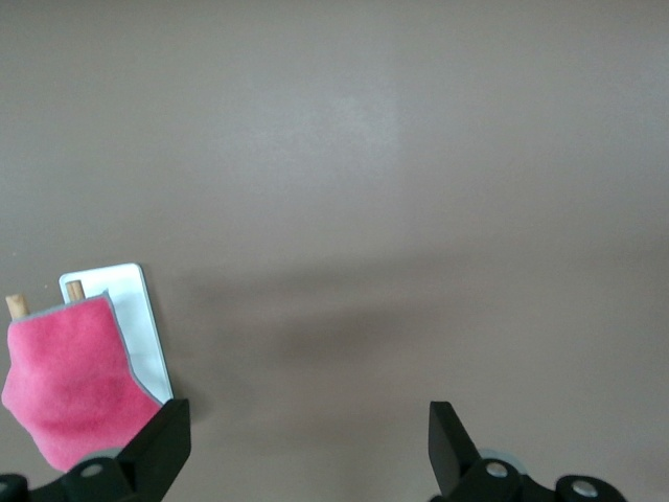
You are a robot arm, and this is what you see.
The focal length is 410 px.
The horizontal offset in the image from the tool tip to the towel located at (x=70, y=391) is 27 cm to the left.
Looking down the gripper's axis, the fingertips are behind the towel by 25 cm.
